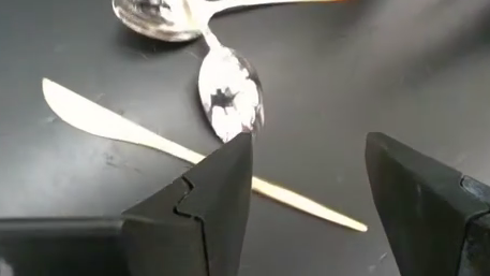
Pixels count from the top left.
Query: Where do I need to move, side to side and up and down, to be pointing at the spoons at pixel (162, 12)? (Unit: centimeters)
Result: 8.1 centimeters to the left / 2.7 centimeters up
Query: What is the distance that the fingertips are from the knife at pixel (116, 130)? (Unit: centimeters)
Result: 14.0 centimeters
Query: please estimate depth for the spoons at pixel (162, 12)
(Unit: centimeters)
Result: 20.9 centimeters
